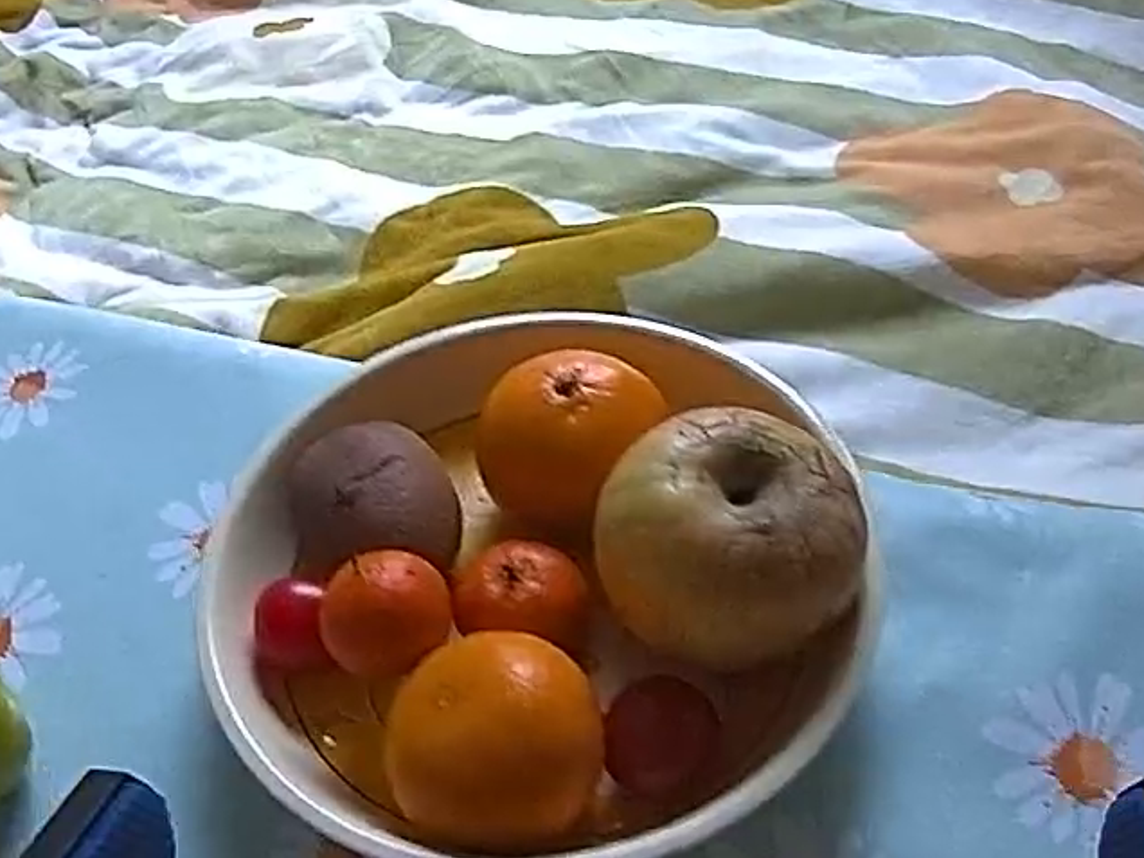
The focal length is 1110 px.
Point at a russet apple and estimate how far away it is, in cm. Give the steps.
Location: (727, 536)
Edges: (592, 540), (869, 540)
Apparent size = 869 - 592 = 277 px
Actual size ≈ 7.1 cm
Distance = focal length * actual size / apparent size = 1110 * 7.1 / 277 = 28.5 cm
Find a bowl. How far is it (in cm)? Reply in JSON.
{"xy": [265, 723], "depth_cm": 28.9}
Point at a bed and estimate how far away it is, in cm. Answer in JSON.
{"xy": [626, 94], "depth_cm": 87.1}
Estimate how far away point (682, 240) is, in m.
0.701
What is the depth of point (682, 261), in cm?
68.6
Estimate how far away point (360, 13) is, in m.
0.967
